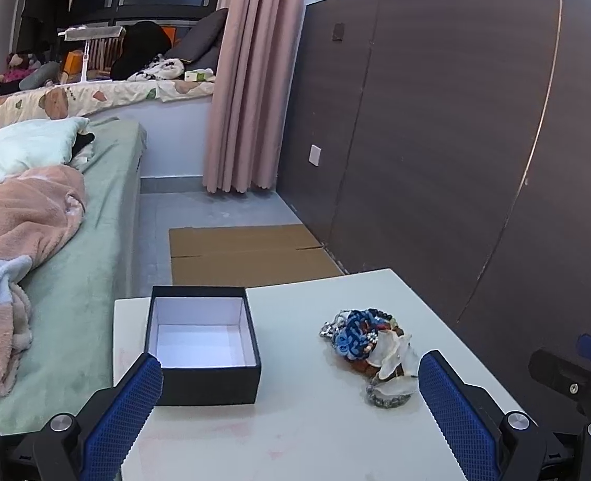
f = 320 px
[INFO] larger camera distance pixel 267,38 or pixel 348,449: Pixel 267,38
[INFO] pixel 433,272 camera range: 89.8cm
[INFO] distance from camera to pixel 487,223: 72.0cm
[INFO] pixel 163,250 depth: 128.2cm
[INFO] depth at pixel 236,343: 35.1cm
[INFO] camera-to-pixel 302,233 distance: 161.5cm
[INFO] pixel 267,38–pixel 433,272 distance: 138.7cm
